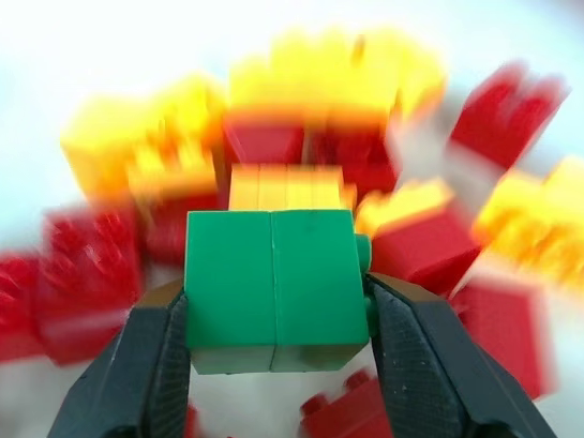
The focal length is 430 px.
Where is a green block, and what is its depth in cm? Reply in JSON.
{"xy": [228, 262], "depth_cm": 9.2}
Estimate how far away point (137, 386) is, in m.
0.06
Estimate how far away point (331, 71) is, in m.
0.18
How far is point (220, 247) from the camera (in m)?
0.09
